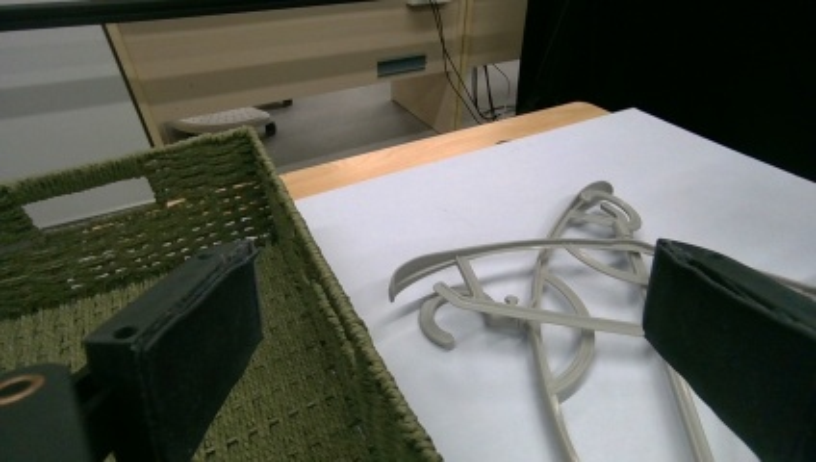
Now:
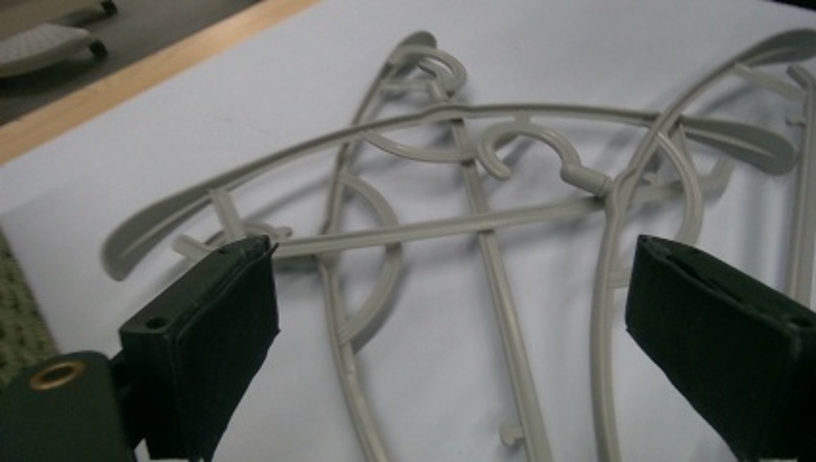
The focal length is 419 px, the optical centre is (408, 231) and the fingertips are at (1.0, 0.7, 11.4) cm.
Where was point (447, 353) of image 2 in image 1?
[632, 427]
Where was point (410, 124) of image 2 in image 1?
[602, 247]
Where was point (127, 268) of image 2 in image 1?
[395, 294]
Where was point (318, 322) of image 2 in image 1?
[524, 374]
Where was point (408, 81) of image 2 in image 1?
[589, 215]
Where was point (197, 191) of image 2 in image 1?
[451, 254]
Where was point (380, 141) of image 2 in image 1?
[578, 253]
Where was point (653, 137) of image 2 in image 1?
out of view
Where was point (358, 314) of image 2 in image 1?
[561, 376]
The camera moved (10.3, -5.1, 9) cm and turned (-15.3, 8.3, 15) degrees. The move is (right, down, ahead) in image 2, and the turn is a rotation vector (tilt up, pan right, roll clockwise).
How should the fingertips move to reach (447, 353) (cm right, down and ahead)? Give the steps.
Same point in image 1: (632, 427)
Lens distortion: small
Corrected for the turn = (632, 427) rotated by (15.3, -8.3, -15) degrees = (572, 249)
Shift in x = 572 - 447 = 125 px
Pixels from centre = 572 - 408 = 164 px
Depth = (focal length * move right - pixels from centre * move ahead) / shift = (419 * 10.3 - 164 * 9) / 125 = (4315.7 - 1476) / 125 = 2839.7 / 125 = 22.7 cm
Right of the camera = (x - centre x) * depth / focal length = (447 - 408) * 22.7 / 419 = 2.1 cm
Down from the camera = (y - centre y) * depth / focal length = (353 - 231) * 22.7 / 419 = 6.6 cm
From the fingertips = (right, down, depth) - fingertips = (2.1, 6.6, 22.7) - (1.0, 0.7, 11.4) = (1.1, 5.9, 11.3) cm
If I closed now, would that point be between the fingertips? no
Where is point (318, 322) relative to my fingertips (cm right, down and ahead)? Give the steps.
Same point in image 1: (524, 374)
Lens distortion: small
Corrected for the turn = (524, 374) rotated by (15.3, -8.3, -15) degrees = (474, 231)
Shift in x = 474 - 318 = 156 px
Pixels from centre = 474 - 408 = 66 px
Depth = (focal length * move right - pixels from centre * move ahead) / shift = (419 * 10.3 - 66 * 9) / 156 = (4315.7 - 594) / 156 = 3721.7 / 156 = 23.9 cm
Right of the camera = (x - centre x) * depth / focal length = (318 - 408) * 23.9 / 419 = -5.1 cm
Down from the camera = (y - centre y) * depth / focal length = (322 - 231) * 23.9 / 419 = 5.2 cm
From the fingertips = (right, down, depth) - fingertips = (-5.1, 5.2, 23.9) - (1.0, 0.7, 11.4) = (-6.1, 4.5, 12.5) cm
If I closed now, would that point be between the fingertips? no
